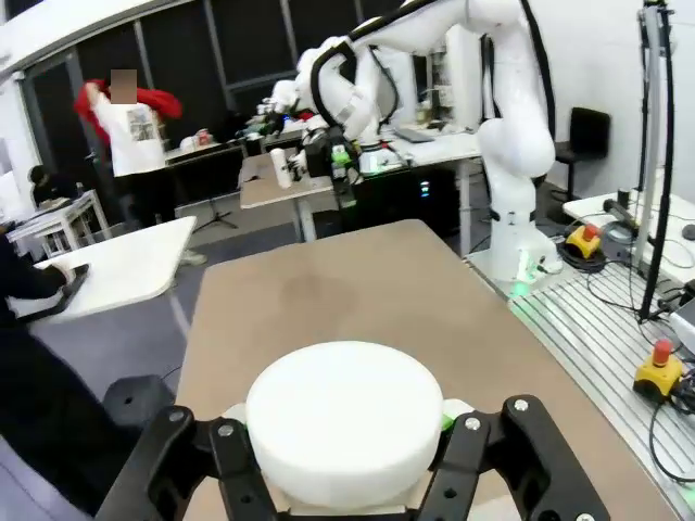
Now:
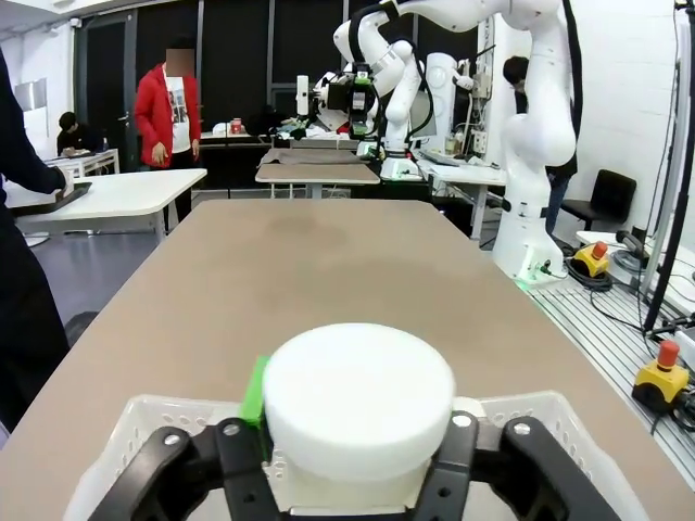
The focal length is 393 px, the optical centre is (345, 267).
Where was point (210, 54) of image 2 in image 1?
[159, 72]
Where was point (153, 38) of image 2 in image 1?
[100, 70]
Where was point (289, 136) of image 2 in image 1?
[257, 135]
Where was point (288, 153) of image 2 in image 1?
[264, 163]
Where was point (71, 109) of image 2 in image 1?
[36, 160]
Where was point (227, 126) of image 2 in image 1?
[194, 139]
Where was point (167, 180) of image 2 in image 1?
[161, 242]
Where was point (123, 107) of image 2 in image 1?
[86, 145]
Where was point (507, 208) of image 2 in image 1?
[496, 218]
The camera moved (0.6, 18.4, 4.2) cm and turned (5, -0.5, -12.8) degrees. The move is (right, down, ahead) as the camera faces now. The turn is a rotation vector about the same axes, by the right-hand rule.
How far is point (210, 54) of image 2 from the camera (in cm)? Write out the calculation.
Match in image 1: (159, 72)
Lens distortion: too large to triangulate
Depth by eye ~ 403.9 cm
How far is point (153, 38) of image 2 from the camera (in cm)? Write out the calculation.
Match in image 1: (100, 70)
Lens distortion: too large to triangulate
Depth by eye ~ 378.4 cm
